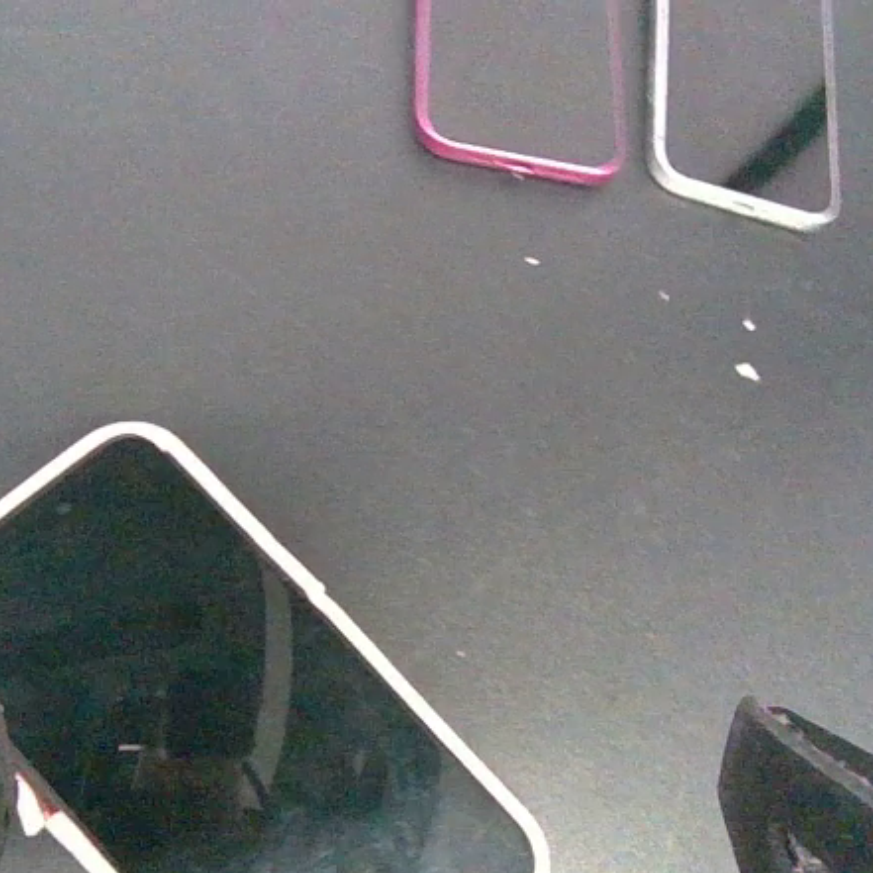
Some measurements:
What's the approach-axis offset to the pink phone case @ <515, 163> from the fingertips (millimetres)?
203
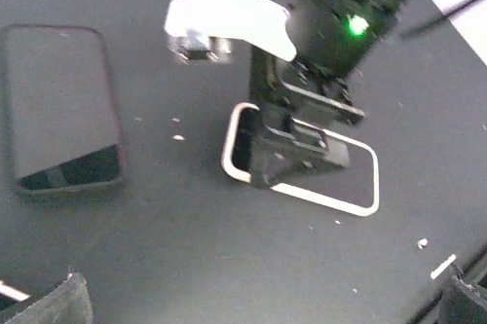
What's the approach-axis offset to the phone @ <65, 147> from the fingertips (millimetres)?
180
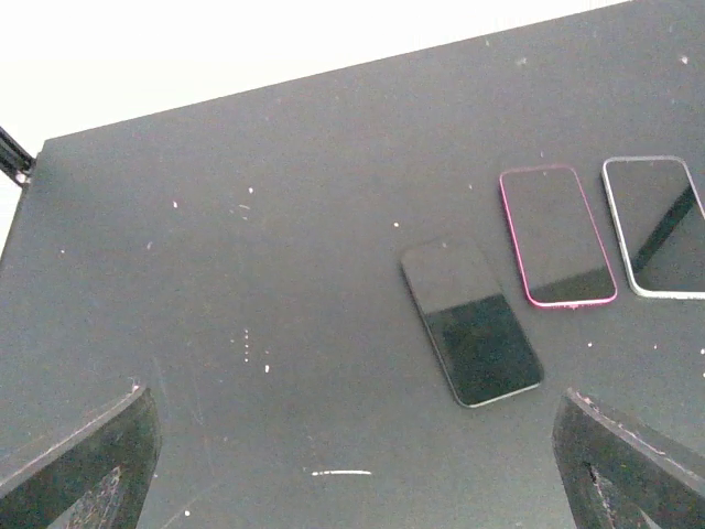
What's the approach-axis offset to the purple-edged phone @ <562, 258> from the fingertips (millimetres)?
265
